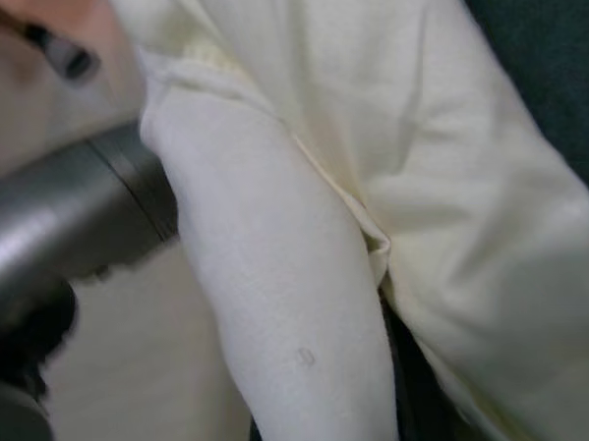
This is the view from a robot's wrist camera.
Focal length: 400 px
Find the distance between pixel [382, 46] and the camera. Use metres.
Answer:
Around 0.062 metres.
Could you estimate how far pixel [327, 45] is from the camera? Use metres.
Answer:
Around 0.064 metres.
Tell me the distance between the camera and pixel [273, 157]. Use metres.
Answer:
Around 0.072 metres.
So how far away from us is pixel [301, 315] in this picture? Use metres.
Answer:
Around 0.063 metres.
Could you estimate how far pixel [433, 25] is from the camera? Use metres.
Answer:
Around 0.062 metres.
How far from the camera would you say pixel [445, 118] is? Use metres.
Answer:
Around 0.062 metres.
